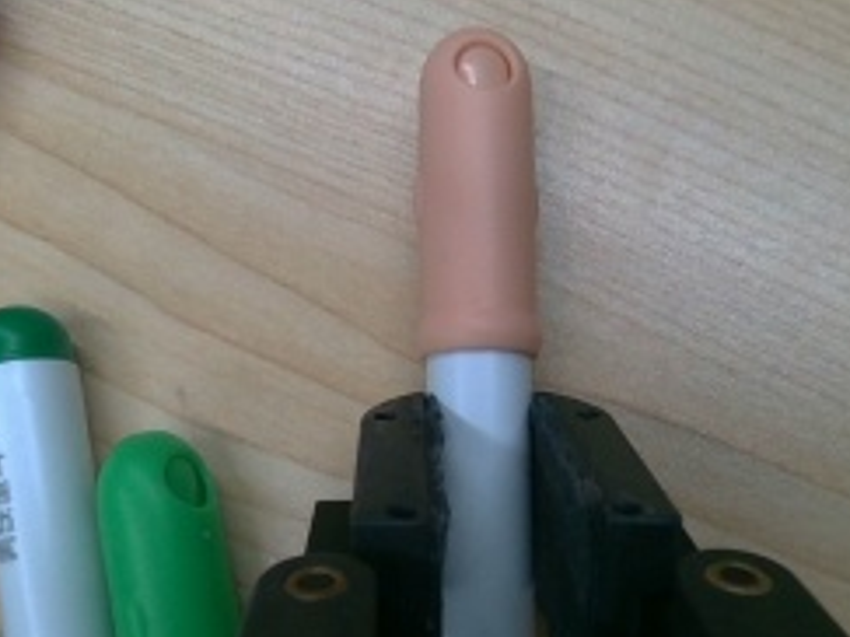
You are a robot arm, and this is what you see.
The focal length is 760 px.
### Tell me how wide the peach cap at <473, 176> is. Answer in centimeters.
1.3 centimeters

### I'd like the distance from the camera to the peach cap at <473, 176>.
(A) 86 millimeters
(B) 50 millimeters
(A)

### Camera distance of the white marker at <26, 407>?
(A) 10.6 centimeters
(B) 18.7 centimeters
(A)

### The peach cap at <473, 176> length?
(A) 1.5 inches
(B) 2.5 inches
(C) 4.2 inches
(A)

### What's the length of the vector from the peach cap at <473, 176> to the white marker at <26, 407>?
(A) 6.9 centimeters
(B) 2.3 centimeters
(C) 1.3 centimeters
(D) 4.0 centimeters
(A)

